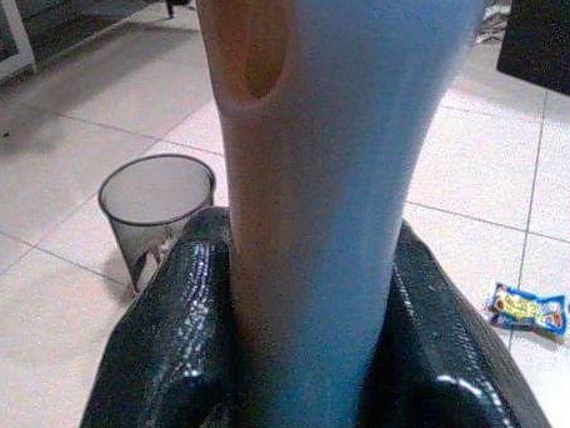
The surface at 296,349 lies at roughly 62 mm from the camera.
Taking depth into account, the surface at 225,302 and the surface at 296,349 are 10 mm apart.
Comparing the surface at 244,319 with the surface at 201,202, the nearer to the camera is the surface at 244,319.
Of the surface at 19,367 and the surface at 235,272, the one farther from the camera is the surface at 19,367.
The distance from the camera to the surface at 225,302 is 63 mm.
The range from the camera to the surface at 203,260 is 67 mm.
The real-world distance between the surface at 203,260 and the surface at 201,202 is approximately 927 mm.
